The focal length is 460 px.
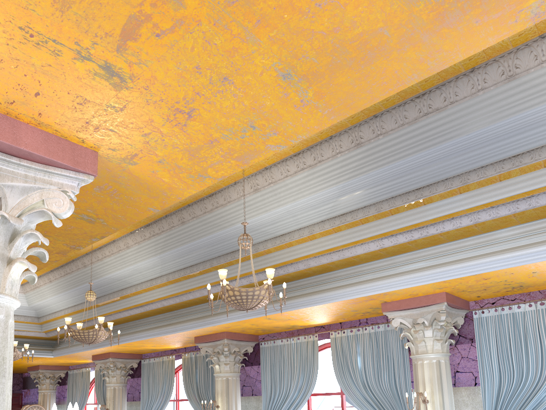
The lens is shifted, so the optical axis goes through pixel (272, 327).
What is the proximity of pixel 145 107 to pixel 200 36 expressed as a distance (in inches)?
22.3

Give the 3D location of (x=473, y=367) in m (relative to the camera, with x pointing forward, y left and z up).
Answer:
(7.45, -3.26, -0.65)

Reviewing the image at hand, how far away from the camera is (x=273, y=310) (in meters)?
8.00

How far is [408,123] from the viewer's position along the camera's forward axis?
200 inches

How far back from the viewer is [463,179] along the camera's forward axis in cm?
526

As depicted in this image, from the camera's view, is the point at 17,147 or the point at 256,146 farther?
the point at 256,146

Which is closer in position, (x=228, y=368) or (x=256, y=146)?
(x=256, y=146)

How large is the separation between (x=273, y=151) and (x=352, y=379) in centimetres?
659

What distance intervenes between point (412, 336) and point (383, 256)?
4.72 feet

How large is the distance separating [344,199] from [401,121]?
1299mm

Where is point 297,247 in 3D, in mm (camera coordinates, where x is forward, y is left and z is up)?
(7011, -373, 1234)

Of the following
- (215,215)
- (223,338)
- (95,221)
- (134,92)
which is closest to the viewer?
(134,92)

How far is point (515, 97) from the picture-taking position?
4462 millimetres

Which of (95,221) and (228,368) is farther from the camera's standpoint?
(228,368)

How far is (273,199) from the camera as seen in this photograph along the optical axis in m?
6.51

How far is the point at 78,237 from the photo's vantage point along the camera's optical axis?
160 inches

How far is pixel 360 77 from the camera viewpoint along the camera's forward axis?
84.4 inches

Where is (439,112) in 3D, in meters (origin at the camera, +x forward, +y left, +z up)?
(4.87, -1.78, 2.30)

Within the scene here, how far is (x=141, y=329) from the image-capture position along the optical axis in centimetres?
1078

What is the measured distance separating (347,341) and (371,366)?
28.1 inches

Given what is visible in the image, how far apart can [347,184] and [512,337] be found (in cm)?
353

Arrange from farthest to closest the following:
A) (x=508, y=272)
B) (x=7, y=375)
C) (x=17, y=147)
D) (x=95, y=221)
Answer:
(x=508, y=272)
(x=95, y=221)
(x=7, y=375)
(x=17, y=147)

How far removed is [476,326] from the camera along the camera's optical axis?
737 cm
